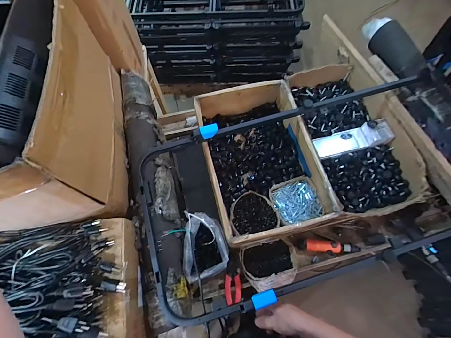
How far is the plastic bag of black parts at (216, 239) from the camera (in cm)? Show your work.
Edge pixels: (196, 212), (193, 283)
Physical size across the line of sight ≈ 21.9 cm
Size in the image = √((196 − 193)² + (283 − 212)²) = 71 px
Focal length ≈ 240 px
Depth = focal length × physical size / size in the image = 240 × 21.9 / 71 = 74.0 cm
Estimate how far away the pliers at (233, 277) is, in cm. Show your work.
Edge pixels: (233, 249), (233, 304)
Physical size across the line of sight ≈ 18.6 cm
Size in the image = 304 − 249 = 55 px
Depth = focal length × physical size / size in the image = 240 × 18.6 / 55 = 81.2 cm
